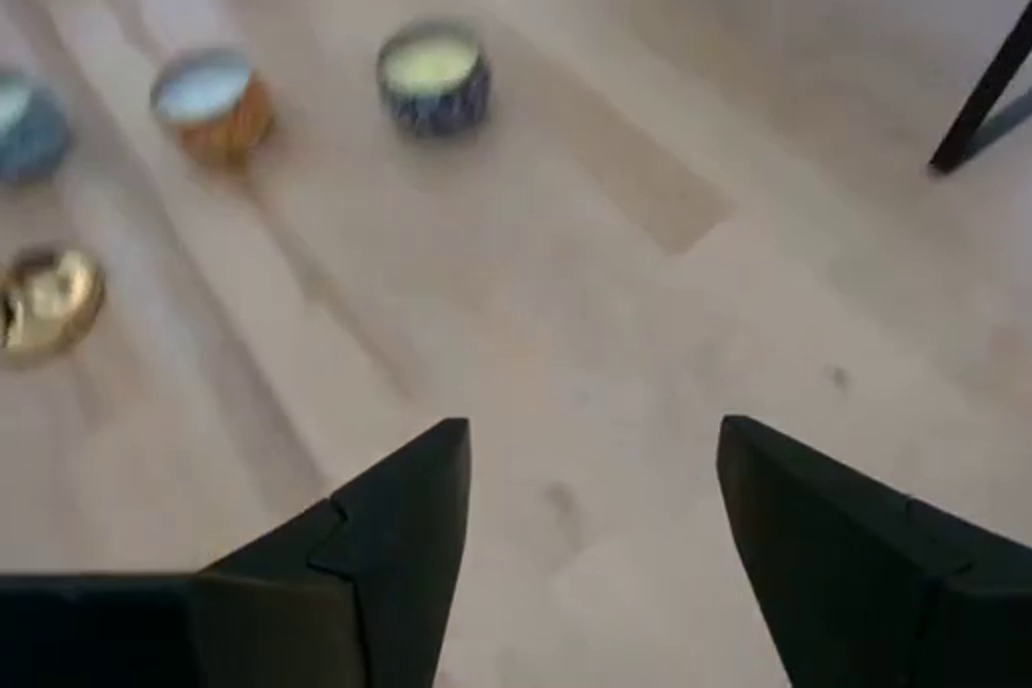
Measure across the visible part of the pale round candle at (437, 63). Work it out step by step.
Physical size: about 5.4 cm
Opposite edges: (382, 69), (476, 60)
Size in pixels = sqrt((476 - 382)^2 + (69 - 60)^2) = 94 px
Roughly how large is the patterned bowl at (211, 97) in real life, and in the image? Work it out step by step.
Physical size: about 5.5 cm
Opposite edges: (177, 136), (253, 71)
Size in pixels = sqrt((253 - 177)^2 + (136 - 71)^2) = 100 px
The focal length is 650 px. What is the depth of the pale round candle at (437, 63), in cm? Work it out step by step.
Depth = focal length * physical size / size in pixels = 650 * 5.4 / 94 = 37.3 cm
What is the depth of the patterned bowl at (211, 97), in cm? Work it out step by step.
Depth = focal length * physical size / size in pixels = 650 * 5.5 / 100 = 35.8 cm
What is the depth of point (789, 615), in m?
0.083
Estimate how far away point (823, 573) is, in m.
0.074
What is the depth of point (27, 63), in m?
0.433
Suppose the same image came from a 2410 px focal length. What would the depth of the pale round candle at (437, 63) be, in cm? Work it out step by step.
Depth = focal length * physical size / size in pixels = 2410 * 5.4 / 94 = 138.4 cm
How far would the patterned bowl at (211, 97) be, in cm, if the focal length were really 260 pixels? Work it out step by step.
Depth = focal length * physical size / size in pixels = 260 * 5.5 / 100 = 14.3 cm
